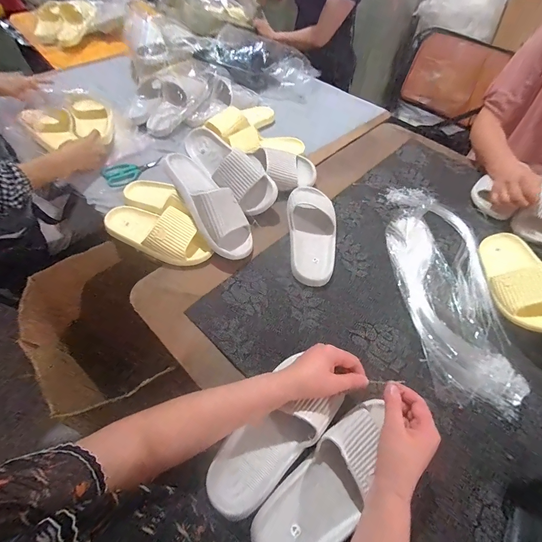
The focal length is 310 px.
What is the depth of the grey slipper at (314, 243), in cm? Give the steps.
Edges: (308, 186), (317, 287)
Actual size across the view ≈ 21.9 cm
Size in the image = √((317 − 308)² + (287 − 186)²) = 101 px
Depth = focal length × actual size ÷ size in the image = 310 × 21.9 ÷ 101 = 67.2 cm
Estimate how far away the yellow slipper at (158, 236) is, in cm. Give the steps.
Edges: (113, 208), (211, 257)
Actual size across the view ≈ 22.5 cm
Size in the image = √((211 − 113)² + (257 − 208)²) = 110 px
Depth = focal length × actual size ÷ size in the image = 310 × 22.5 ÷ 110 = 63.4 cm
